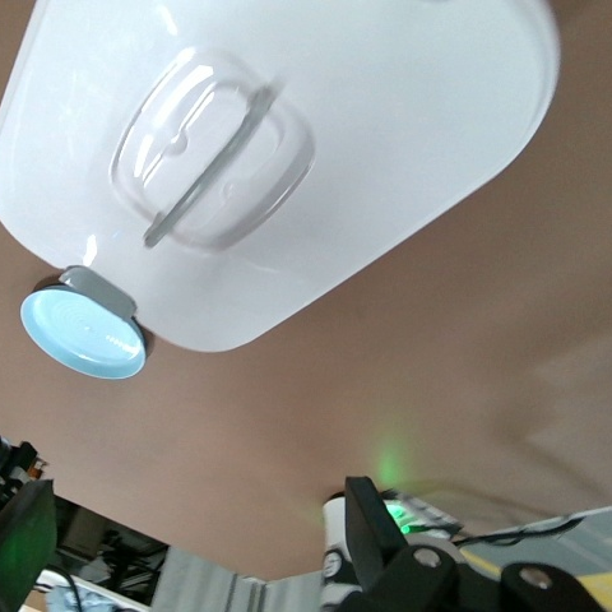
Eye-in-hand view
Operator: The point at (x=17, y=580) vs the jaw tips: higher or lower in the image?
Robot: Lower.
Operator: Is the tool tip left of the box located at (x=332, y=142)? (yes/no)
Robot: Yes.
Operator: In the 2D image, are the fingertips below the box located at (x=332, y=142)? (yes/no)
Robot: Yes.
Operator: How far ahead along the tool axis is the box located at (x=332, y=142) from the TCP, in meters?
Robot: 0.117 meters.
